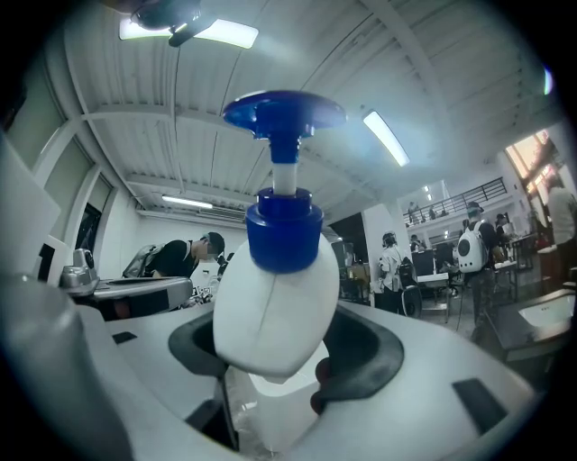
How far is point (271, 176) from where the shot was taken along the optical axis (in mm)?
2468

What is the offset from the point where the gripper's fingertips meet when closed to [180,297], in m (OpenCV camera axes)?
(-0.110, 0.022, 0.013)

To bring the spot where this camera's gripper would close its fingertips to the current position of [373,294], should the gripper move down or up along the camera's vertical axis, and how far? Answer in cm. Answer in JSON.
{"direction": "down", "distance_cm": 123.6}

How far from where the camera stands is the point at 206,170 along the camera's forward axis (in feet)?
7.22

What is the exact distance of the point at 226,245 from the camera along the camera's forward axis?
13.127 feet

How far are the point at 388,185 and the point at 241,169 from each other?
128.15 inches

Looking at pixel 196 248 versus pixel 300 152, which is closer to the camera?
pixel 196 248

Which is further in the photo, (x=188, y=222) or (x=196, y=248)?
(x=188, y=222)

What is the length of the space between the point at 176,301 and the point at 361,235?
4788 millimetres

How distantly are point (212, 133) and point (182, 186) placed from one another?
4.216 feet

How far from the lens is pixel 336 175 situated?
7.071ft

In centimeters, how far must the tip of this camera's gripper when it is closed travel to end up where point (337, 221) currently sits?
466.8

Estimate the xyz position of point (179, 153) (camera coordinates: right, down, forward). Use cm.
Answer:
(-174.6, -128.4, 170.9)

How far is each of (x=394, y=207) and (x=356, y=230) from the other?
1679 millimetres

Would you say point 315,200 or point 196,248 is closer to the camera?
point 196,248

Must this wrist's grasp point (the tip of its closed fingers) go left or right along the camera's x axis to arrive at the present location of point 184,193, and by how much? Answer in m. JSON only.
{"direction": "left", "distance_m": 2.064}

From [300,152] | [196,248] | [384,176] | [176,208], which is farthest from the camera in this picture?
[176,208]

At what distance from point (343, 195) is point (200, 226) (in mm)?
4166

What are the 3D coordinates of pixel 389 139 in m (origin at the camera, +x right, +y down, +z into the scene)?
(1.277, -1.129, 1.218)

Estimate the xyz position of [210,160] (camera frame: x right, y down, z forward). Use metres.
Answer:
(-1.287, -1.209, 1.990)

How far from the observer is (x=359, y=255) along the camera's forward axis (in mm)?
4335

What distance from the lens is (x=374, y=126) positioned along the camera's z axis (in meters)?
1.11

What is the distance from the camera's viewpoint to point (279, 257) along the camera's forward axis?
0.178 ft

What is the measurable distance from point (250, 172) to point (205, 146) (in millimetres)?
908

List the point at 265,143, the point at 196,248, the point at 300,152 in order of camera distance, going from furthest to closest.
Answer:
1. the point at 300,152
2. the point at 265,143
3. the point at 196,248

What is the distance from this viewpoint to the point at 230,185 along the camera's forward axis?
2.73 m

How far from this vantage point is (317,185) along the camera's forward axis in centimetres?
281.9
